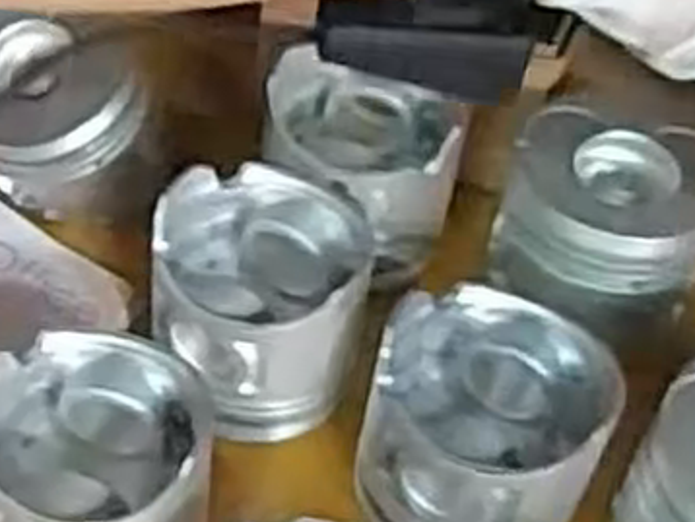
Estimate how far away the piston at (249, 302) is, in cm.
61.5
